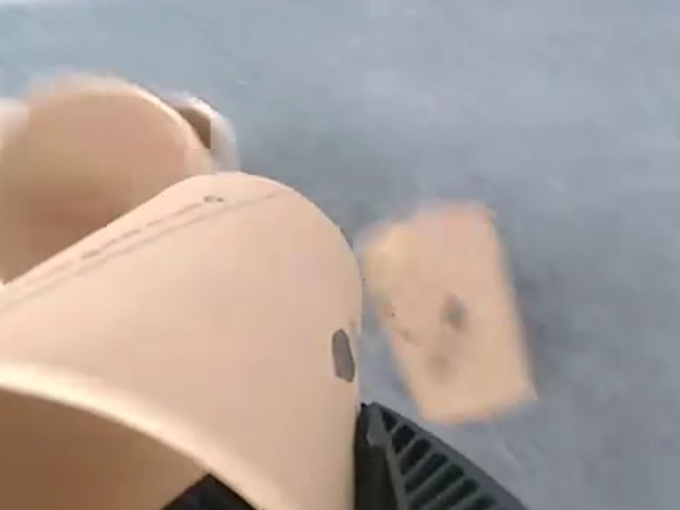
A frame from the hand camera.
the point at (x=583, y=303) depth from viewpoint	37.2cm
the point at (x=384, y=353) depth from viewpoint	37.2cm
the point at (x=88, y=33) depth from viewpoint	48.9cm
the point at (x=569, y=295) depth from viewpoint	37.4cm
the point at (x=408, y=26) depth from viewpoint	46.3cm
